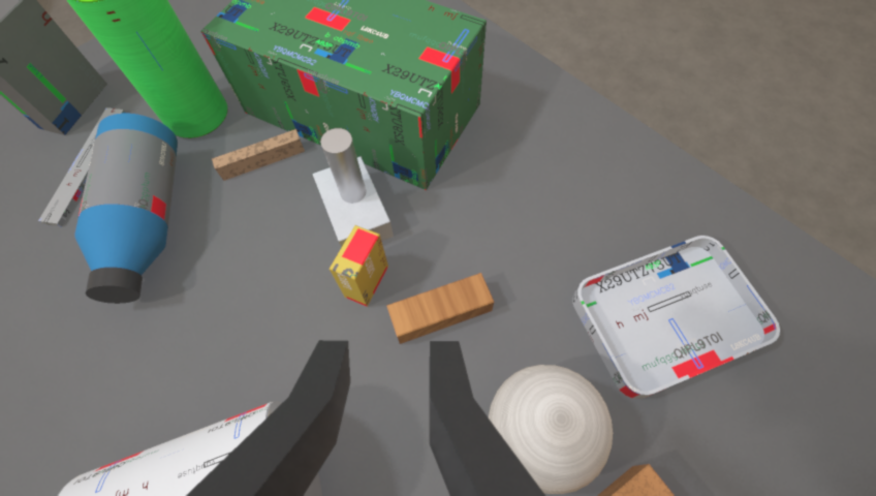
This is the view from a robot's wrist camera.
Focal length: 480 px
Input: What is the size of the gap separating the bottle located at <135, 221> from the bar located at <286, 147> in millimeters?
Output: about 27 millimetres
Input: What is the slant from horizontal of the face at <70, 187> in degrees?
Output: about 1°
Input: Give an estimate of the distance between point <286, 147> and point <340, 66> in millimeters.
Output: about 93 millimetres
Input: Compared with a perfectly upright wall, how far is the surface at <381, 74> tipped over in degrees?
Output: about 90°
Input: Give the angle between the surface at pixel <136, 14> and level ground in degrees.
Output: about 90°
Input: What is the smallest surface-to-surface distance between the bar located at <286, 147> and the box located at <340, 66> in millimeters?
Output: about 4 millimetres
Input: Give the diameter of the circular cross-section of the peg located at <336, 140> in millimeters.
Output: about 19 millimetres
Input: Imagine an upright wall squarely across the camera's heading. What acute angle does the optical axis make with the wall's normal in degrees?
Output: about 63°
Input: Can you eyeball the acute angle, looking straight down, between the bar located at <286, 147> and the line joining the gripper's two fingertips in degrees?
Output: about 24°
